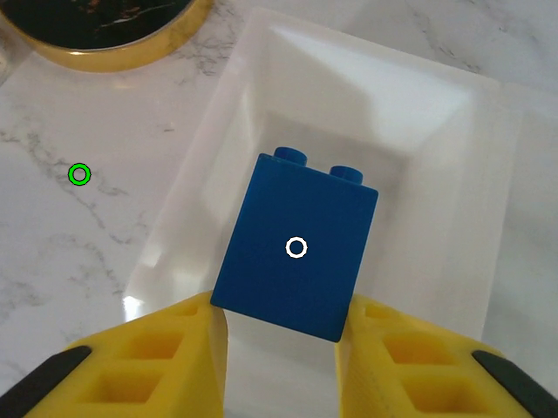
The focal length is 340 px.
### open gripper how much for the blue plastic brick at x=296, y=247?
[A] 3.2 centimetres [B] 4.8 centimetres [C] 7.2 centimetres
[A]

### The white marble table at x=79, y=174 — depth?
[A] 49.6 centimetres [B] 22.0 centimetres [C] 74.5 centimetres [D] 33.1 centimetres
[B]

